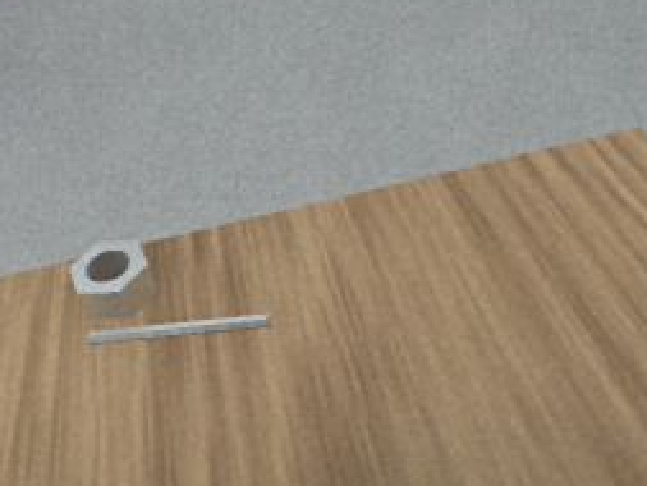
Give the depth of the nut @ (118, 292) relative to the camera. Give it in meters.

Somewhere near 0.223 meters.

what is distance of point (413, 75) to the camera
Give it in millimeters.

That's 1829 millimeters.

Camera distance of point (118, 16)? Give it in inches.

93.6 inches from the camera.

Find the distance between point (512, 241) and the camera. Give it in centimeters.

24.0 centimeters or so.

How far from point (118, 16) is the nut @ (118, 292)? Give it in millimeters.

My estimate is 2385 millimeters.

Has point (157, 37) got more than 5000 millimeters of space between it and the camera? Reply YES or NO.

NO

